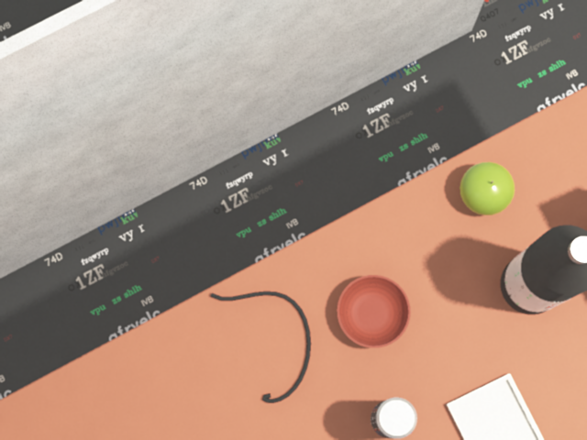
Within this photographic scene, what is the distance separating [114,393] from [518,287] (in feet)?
1.924

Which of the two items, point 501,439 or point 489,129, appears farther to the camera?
point 489,129

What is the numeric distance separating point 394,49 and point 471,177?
2.646 feet

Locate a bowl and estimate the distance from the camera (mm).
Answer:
(373, 311), 1593 mm

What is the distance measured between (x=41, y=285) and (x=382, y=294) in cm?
104.7

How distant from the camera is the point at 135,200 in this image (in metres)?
2.375

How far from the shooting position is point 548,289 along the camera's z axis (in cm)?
137.4

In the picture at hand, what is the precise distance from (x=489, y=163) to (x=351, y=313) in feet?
0.952

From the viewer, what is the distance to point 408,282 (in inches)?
63.17

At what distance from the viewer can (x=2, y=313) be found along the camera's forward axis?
7.831 feet

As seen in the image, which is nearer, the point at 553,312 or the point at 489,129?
the point at 553,312

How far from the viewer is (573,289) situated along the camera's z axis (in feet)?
4.450

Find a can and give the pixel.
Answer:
(393, 418)

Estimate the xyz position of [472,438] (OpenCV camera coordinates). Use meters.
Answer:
(0.252, 0.308, 1.559)

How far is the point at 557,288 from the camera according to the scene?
1.361 m

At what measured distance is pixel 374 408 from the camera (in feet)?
5.063

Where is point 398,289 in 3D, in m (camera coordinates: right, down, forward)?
(0.149, 0.098, 1.574)

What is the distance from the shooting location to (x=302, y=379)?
5.166 feet

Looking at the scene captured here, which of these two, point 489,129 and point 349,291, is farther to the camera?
point 489,129
